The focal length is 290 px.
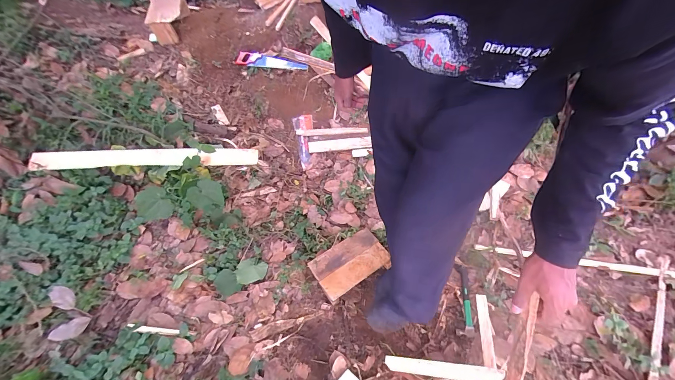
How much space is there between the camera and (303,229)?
1.221m

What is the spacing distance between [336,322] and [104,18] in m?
2.618

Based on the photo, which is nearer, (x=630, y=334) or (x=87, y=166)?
(x=630, y=334)

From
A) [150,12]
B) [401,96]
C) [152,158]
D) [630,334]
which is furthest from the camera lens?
[150,12]

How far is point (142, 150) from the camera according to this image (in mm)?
1430

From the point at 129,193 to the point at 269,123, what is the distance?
2.560 ft

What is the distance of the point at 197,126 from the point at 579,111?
1.536m

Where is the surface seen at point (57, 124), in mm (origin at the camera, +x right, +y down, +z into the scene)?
(-1463, -342, 1500)

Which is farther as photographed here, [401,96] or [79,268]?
[79,268]

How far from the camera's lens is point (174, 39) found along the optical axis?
6.100 feet

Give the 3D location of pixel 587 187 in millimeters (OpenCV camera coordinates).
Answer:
(332, -4, 382)

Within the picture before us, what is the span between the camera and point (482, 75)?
32.8 centimetres

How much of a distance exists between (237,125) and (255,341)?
1.042 metres

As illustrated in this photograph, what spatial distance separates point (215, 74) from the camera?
1741 mm

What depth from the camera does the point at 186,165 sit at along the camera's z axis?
4.500 feet

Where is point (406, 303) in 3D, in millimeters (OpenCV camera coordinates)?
(182, 297, 756)

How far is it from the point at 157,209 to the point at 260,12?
136.4 centimetres

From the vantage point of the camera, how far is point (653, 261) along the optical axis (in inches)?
41.35

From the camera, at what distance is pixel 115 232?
1.264 metres

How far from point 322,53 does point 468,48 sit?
153.0 centimetres

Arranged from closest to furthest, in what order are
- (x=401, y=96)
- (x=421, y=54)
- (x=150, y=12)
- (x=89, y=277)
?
(x=421, y=54) < (x=401, y=96) < (x=89, y=277) < (x=150, y=12)

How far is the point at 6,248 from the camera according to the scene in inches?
45.62

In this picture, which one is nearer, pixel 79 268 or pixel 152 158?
pixel 79 268
